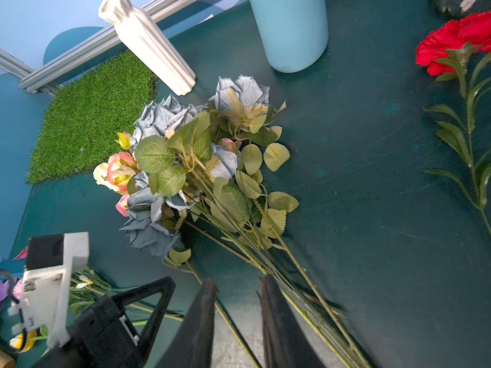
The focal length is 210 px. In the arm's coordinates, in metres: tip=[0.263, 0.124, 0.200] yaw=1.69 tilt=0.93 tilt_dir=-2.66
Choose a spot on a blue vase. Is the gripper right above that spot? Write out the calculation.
Blue vase: pixel (292, 22)
Spot straight below the gripper: (298, 274)
Gap right in the image ≈ 0.035 m (as if seen from straight overhead; perspective puts the point's pixel left of the landing spot)
Gap up in the image ≈ 0.281 m
Image right, in the arm's axes = (cos(yaw), sin(yaw)) = (cos(1.69), sin(1.69)) = (-0.119, 0.993)
Image up, in the arm's axes = (-sin(yaw), cos(yaw)) = (-0.993, -0.119)
Move = gap right × image right + gap up × image up = 0.035 × (-0.119, 0.993) + 0.281 × (-0.993, -0.119) = (-0.283, 0.001) m
Goal = tip + move = (0.263, 0.124) + (-0.283, 0.001) = (-0.020, 0.125) m
Distance to move = √((-0.283)² + 0.001²) = 0.283 m
Lined up (within 0.02 m)? 0.283 ≥ 0.02, so no
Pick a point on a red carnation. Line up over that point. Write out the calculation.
Red carnation: pixel (458, 32)
Spot straight below the gripper: (298, 274)
Gap right in the image ≈ 0.193 m
Gap up in the image ≈ 0.223 m
Image right, in the arm's axes = (cos(yaw), sin(yaw)) = (cos(1.69), sin(1.69)) = (-0.119, 0.993)
Image up, in the arm's axes = (-sin(yaw), cos(yaw)) = (-0.993, -0.119)
Move = gap right × image right + gap up × image up = 0.193 × (-0.119, 0.993) + 0.223 × (-0.993, -0.119) = (-0.244, 0.165) m
Goal = tip + move = (0.263, 0.124) + (-0.244, 0.165) = (0.019, 0.289) m
Distance to move = √((-0.244)² + 0.165²) = 0.295 m
Lined up before the move (within 0.02 m)? 0.295 ≥ 0.02, so no
